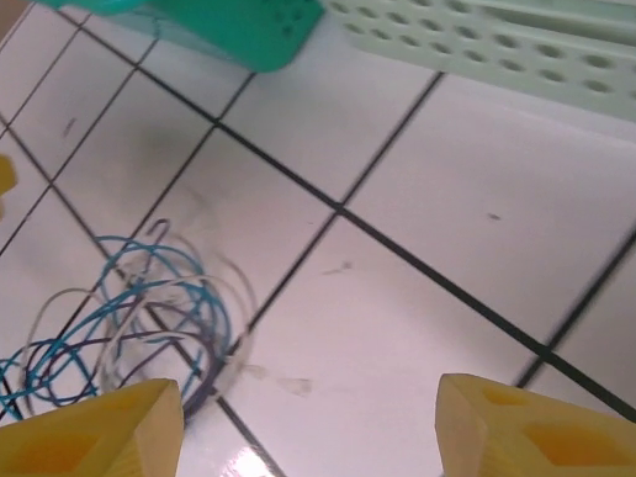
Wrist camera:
Q1. Suppose the image is mirrored so that its left and right trade places. Is the white basket located at (x=607, y=58) then on the left or right side?
A1. left

Q2. For the shortest reach from an image edge to the pale green basket located at (x=592, y=40), should the arm enter from the left or right edge?
A2. right

